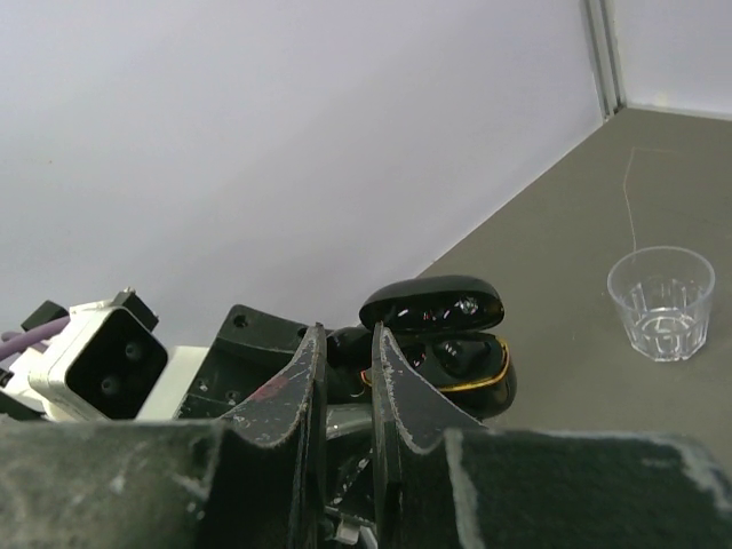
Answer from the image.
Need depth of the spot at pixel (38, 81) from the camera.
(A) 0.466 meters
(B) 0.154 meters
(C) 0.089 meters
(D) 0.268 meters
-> (A)
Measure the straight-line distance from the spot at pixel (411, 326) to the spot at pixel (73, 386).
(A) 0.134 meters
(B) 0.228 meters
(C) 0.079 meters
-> (A)
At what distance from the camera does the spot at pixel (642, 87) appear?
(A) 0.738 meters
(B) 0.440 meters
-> (A)
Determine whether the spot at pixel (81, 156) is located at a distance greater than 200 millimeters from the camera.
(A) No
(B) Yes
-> (B)
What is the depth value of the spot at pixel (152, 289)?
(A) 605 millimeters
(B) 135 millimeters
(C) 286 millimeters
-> (A)
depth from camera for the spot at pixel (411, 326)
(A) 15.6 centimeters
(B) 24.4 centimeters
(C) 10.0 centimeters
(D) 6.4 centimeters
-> (A)
